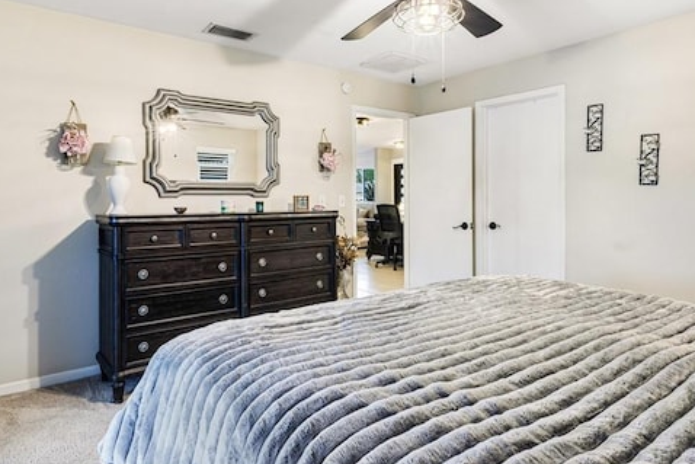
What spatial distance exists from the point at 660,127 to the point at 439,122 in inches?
71.8

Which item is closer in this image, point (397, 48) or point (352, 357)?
point (352, 357)

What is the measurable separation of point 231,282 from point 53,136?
151 cm

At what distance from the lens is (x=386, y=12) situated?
6.69 ft

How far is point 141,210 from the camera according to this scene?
3130 mm

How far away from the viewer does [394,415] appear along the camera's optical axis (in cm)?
85

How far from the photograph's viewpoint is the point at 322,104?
4.03m

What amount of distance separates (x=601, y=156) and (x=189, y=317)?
3234 mm

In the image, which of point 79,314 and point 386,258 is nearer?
point 79,314

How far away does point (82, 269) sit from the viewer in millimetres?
2929

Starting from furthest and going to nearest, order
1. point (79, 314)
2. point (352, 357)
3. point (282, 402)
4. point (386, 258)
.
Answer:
point (386, 258), point (79, 314), point (352, 357), point (282, 402)

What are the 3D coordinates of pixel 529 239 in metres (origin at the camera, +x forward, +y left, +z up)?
(3.91, -1.60, -0.06)

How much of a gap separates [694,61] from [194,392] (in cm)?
359

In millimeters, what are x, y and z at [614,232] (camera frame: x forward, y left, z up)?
(3358, -2008, 7)

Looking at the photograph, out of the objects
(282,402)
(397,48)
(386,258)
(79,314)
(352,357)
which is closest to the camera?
(282,402)

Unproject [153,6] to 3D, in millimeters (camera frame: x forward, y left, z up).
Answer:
(2688, 1248, 1449)

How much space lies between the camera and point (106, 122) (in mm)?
2951

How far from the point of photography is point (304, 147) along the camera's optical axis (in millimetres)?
3943

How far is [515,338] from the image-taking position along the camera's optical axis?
1327 mm

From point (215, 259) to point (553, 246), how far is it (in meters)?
2.75

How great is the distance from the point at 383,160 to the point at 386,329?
9.64 meters

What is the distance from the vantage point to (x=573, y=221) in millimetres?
3580

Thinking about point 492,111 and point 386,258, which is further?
point 386,258
